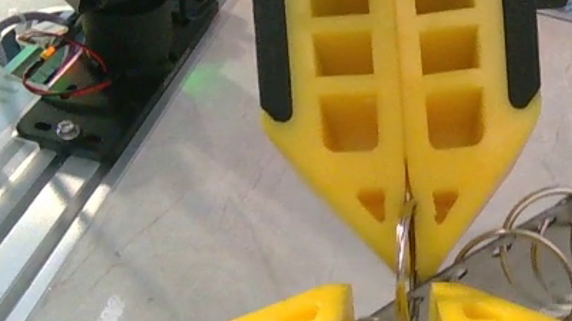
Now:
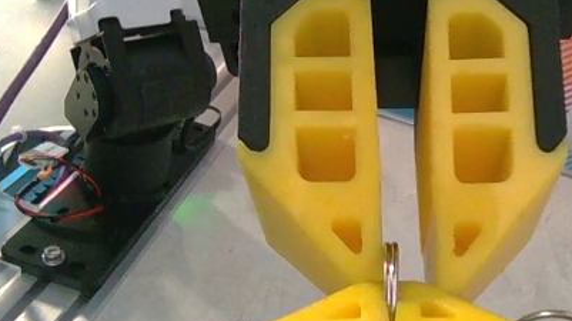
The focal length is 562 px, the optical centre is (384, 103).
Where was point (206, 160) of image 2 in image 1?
[211, 31]
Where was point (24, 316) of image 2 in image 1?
[50, 186]
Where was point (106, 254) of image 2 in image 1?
[119, 126]
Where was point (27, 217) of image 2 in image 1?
[37, 96]
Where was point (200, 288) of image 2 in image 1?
[217, 153]
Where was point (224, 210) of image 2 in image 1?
[235, 78]
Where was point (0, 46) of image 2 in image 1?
out of view
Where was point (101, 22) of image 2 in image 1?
out of view
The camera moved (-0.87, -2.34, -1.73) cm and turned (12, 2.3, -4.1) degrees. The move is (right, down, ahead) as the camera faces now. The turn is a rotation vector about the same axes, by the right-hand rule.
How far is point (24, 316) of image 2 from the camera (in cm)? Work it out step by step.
In image 1: (50, 186)
Lens distortion: small
Corrected for the turn = (50, 186) rotated by (-12, -2.3, 4.1) degrees = (-10, 288)
Parallax in x = -10 - 24 = -34 px
Pixels from centre = -10 - 384 = -394 px
Depth = (focal length * move right - pixels from centre * move ahead) / parallax = (562 * (-0.87) - (-394) * (-1.73)) / (-34) = (-488.94 - 681.62) / (-34) = -1170.56 / (-34) = 34.4 cm
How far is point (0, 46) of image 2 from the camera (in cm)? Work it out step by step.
In image 1: out of view, so can't triangulate
Depth by eye ≈ 56.8 cm
